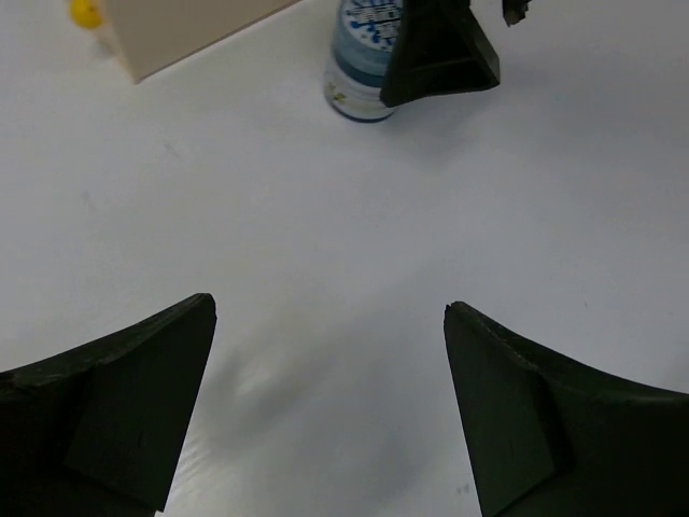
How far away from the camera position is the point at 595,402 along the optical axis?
0.203 feet

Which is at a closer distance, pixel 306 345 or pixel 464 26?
pixel 464 26

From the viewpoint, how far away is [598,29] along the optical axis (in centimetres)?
42.8

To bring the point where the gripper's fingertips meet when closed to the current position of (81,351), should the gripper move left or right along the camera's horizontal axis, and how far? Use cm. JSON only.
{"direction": "left", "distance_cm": 5.3}

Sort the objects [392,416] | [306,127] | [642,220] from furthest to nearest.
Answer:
[642,220], [306,127], [392,416]

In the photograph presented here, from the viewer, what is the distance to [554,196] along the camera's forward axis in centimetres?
34.5

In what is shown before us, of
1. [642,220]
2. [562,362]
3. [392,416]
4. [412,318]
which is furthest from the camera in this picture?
[642,220]

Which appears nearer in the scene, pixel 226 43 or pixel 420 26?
pixel 420 26

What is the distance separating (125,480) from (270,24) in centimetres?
36.1

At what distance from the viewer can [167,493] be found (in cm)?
11.5

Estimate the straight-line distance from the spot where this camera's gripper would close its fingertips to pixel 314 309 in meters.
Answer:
0.130

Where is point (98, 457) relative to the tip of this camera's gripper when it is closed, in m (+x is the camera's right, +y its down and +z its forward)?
(-0.043, 0.022, -0.067)

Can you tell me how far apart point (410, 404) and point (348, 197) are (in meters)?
0.149

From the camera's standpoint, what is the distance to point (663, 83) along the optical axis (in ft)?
1.368

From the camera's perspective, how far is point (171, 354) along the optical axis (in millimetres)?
116

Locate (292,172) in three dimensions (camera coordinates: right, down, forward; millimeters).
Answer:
(-38, -65, 309)

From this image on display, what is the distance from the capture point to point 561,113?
37.8cm

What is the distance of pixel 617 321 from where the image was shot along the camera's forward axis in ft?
1.036

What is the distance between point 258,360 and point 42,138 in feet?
0.693

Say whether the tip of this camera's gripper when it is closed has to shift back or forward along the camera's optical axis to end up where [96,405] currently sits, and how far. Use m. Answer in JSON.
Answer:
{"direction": "back", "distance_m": 0.068}

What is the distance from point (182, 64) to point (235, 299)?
0.633 ft

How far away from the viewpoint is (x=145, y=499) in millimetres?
102

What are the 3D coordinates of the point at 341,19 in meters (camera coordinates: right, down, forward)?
(-0.002, -0.160, 0.277)

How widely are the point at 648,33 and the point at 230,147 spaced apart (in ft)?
1.479

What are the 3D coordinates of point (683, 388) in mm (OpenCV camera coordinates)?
(249, 93, 307)

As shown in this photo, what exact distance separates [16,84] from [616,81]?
1.671 ft

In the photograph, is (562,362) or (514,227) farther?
(514,227)
